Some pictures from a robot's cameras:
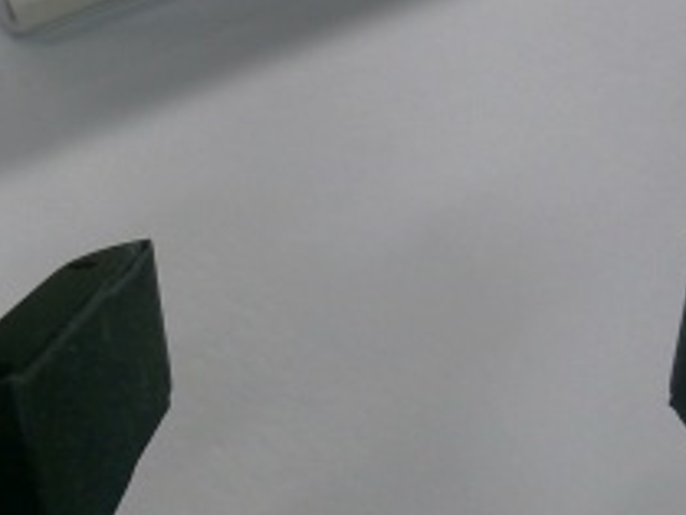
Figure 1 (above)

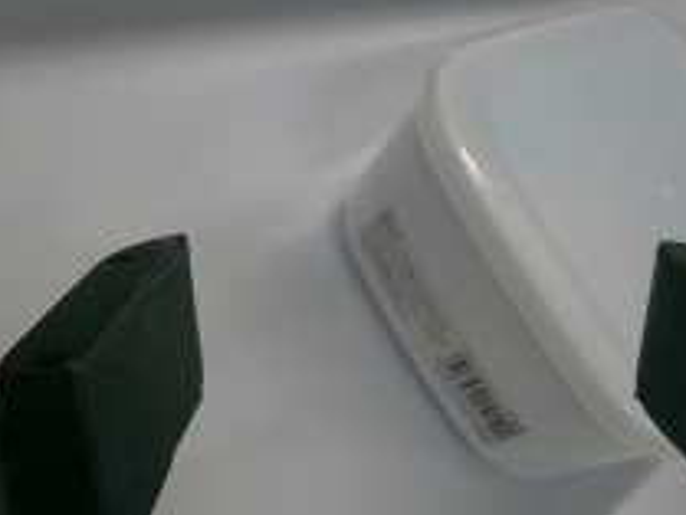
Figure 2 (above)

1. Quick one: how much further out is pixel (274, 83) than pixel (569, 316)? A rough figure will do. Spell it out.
Eight centimetres
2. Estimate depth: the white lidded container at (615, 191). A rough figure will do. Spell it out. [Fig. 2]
Eighteen centimetres
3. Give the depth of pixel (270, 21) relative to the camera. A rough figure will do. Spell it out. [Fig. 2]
Twenty-four centimetres
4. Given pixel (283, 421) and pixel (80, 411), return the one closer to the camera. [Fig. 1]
Pixel (80, 411)
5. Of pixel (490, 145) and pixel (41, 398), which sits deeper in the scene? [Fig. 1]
Pixel (490, 145)
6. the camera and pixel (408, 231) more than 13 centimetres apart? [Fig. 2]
Yes
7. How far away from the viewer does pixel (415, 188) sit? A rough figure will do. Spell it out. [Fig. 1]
Twenty-two centimetres
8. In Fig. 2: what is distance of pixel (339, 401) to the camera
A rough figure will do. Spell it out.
Nineteen centimetres
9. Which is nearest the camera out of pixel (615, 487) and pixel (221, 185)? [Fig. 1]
Pixel (615, 487)
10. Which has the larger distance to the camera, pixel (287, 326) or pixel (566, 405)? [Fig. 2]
Pixel (287, 326)
